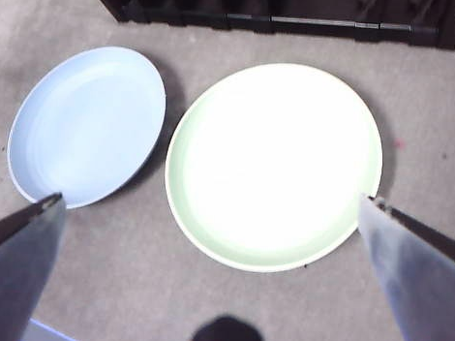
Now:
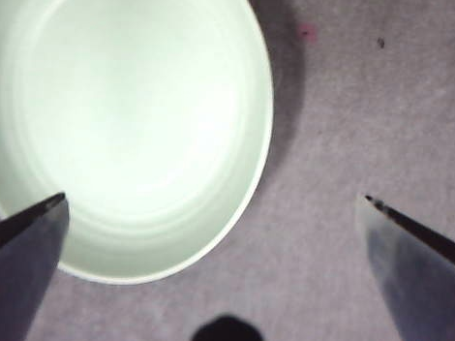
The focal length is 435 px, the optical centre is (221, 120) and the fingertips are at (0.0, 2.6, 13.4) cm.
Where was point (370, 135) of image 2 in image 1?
[435, 206]
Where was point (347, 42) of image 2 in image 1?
[423, 153]
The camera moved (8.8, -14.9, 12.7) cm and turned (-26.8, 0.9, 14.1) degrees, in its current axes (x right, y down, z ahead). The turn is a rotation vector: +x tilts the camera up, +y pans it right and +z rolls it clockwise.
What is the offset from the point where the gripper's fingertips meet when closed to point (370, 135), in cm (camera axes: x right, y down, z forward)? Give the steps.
Match in image 1: (435, 206)
Lens distortion: small
Corrected for the turn = (435, 206) rotated by (26.8, -0.9, -14.1) degrees = (425, -57)
Shift in y = -57 - 135 = -192 px
Pixels from centre = -57 - 120 = -177 px
Depth = (focal length * move down - pixels from centre * move ahead) / shift = (435 * (-14.9) - (-177) * 12.7) / (-192) = (-6481.5 - (-2247.9)) / (-192) = -4233.6 / (-192) = 22.1 cm
Right of the camera = (x - centre x) * depth / focal length = (370 - 221) * 22.1 / 435 = 7.6 cm
Down from the camera = (y - centre y) * depth / focal length = (135 - 120) * 22.1 / 435 = 0.8 cm
Offset = (right, down, depth) - fingertips = (7.6, 0.8, 22.1) - (0.0, 2.6, 13.4) = (7.6, -1.8, 8.7) cm
Between the fingers? no
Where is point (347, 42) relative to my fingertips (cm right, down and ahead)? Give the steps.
Match in image 1: (423, 153)
Lens distortion: small
Corrected for the turn = (423, 153) rotated by (26.8, -0.9, -14.1) degrees = (411, -115)
Shift in y = -115 - 42 = -157 px
Pixels from centre = -115 - 120 = -235 px
Depth = (focal length * move down - pixels from centre * move ahead) / shift = (435 * (-14.9) - (-235) * 12.7) / (-157) = (-6481.5 - (-2984.5)) / (-157) = -3497 / (-157) = 22.3 cm
Right of the camera = (x - centre x) * depth / focal length = (347 - 221) * 22.3 / 435 = 6.5 cm
Down from the camera = (y - centre y) * depth / focal length = (42 - 120) * 22.3 / 435 = -4.0 cm
Offset = (right, down, depth) - fingertips = (6.5, -4.0, 22.3) - (0.0, 2.6, 13.4) = (6.5, -6.6, 8.9) cm
Between the fingers? no
